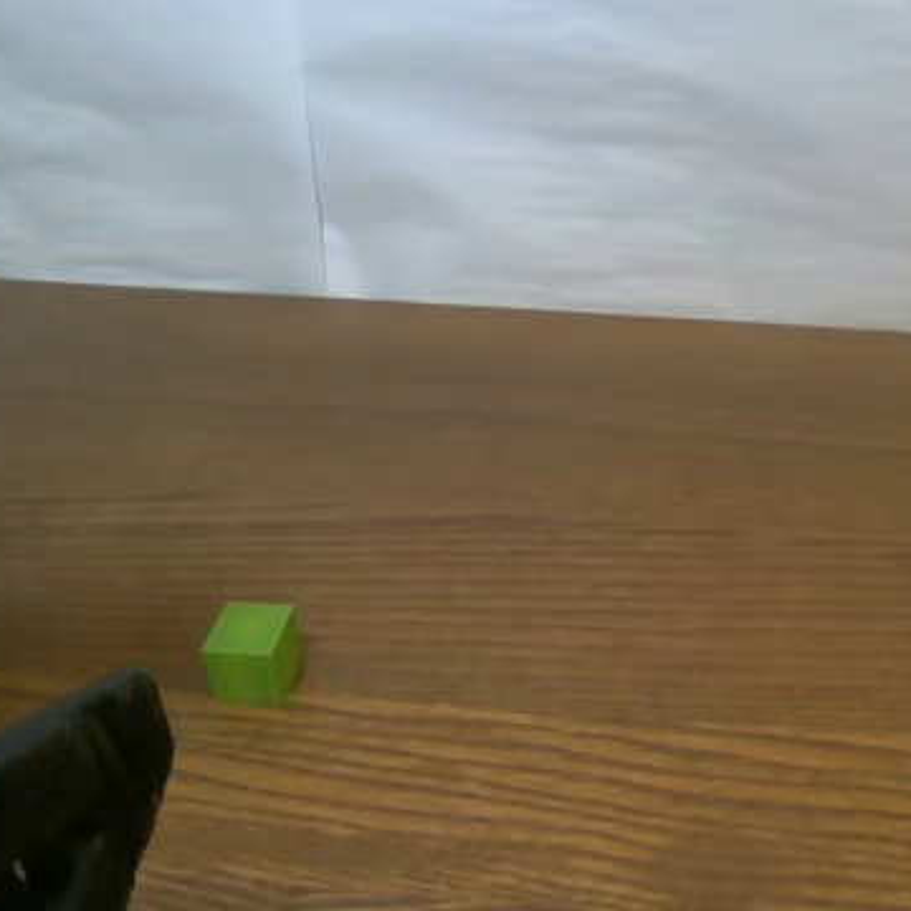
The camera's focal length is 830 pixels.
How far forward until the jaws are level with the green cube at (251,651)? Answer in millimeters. The green cube at (251,651): 157 mm.
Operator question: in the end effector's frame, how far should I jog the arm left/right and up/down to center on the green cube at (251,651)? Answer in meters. It's 0.118 m left and 0.129 m down.
